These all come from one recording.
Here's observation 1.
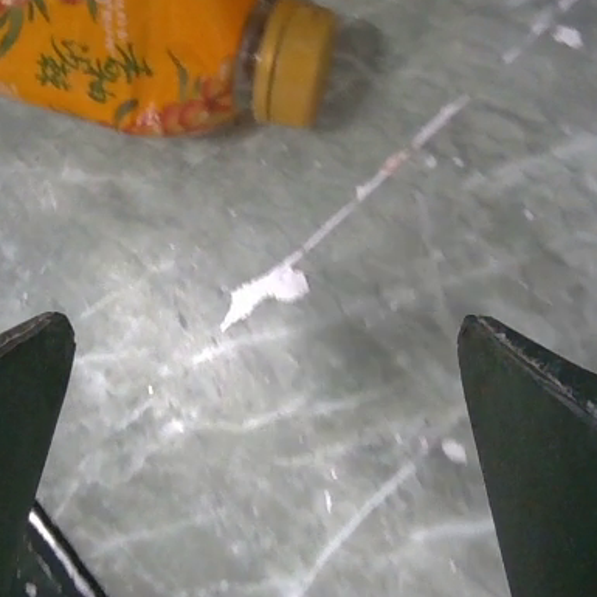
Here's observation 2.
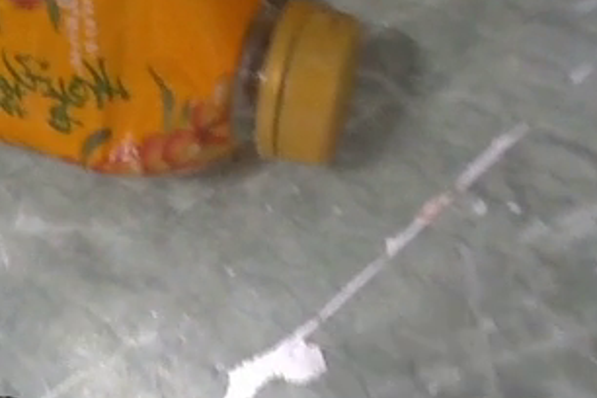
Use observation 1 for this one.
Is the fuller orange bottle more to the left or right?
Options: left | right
left
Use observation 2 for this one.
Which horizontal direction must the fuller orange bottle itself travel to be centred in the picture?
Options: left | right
right
